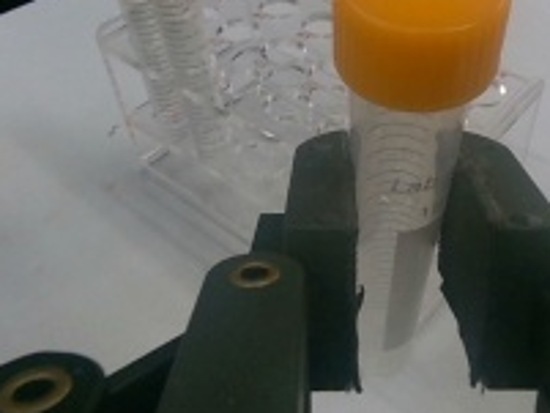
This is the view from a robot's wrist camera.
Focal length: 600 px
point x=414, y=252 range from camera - 9.1 cm.
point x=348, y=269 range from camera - 7.6 cm.
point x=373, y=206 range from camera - 8.4 cm.
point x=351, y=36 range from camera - 6.1 cm.
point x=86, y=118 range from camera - 32.5 cm.
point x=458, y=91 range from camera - 6.2 cm.
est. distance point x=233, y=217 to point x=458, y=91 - 20.7 cm.
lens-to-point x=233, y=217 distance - 26.5 cm.
